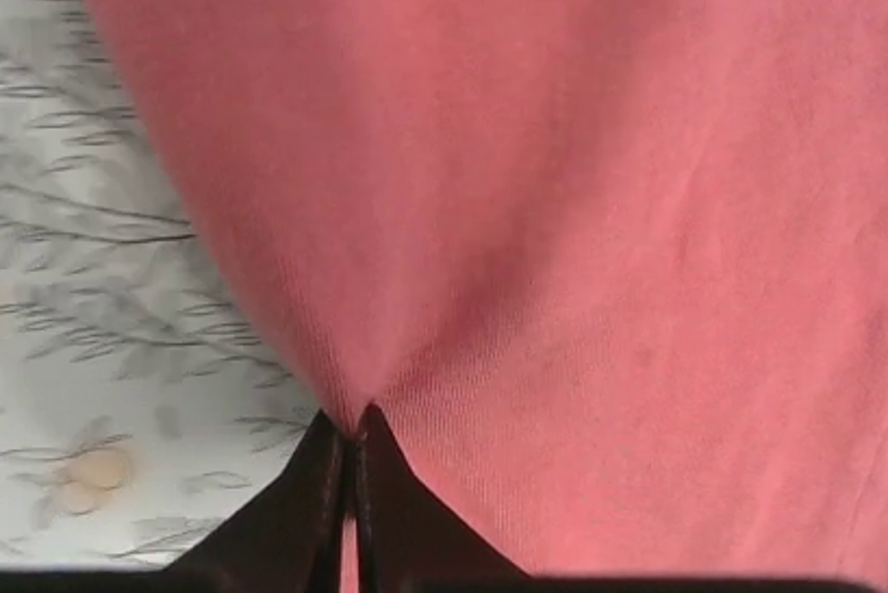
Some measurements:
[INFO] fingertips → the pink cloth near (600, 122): 6.4 cm
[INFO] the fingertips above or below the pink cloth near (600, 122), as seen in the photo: below
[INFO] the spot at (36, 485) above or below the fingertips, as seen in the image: below
